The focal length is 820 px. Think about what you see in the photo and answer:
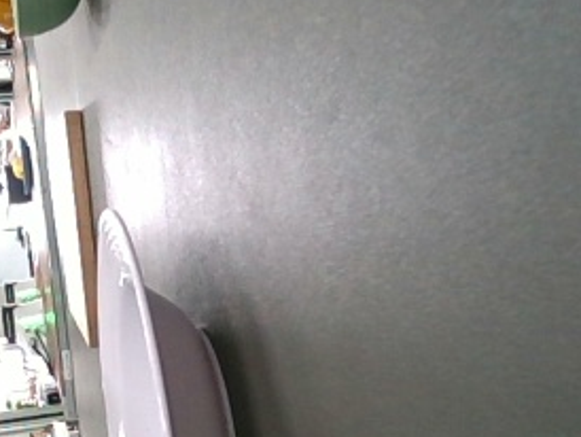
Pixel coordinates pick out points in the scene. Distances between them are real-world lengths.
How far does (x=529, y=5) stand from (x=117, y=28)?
42.2 cm

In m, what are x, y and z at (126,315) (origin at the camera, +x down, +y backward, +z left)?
(0.048, -0.404, 0.082)

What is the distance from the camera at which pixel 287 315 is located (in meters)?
0.245

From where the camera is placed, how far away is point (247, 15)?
0.260m

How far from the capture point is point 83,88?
0.728 m

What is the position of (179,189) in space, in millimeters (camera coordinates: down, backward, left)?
(-12, -376, 51)

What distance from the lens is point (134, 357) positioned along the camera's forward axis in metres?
0.412

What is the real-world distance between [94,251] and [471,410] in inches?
27.20

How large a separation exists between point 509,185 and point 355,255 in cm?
6.4

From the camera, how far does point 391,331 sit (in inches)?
7.05

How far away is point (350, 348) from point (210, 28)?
14.9 cm

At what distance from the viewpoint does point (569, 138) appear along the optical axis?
0.398 ft

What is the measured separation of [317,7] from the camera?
0.675ft

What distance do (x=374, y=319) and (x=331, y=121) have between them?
4.9 centimetres

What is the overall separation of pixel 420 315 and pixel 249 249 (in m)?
0.119

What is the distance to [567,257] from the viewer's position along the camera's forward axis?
12.2 centimetres

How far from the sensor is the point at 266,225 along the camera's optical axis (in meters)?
0.257

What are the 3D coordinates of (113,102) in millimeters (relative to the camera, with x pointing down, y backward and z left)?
(-77, -559, 120)
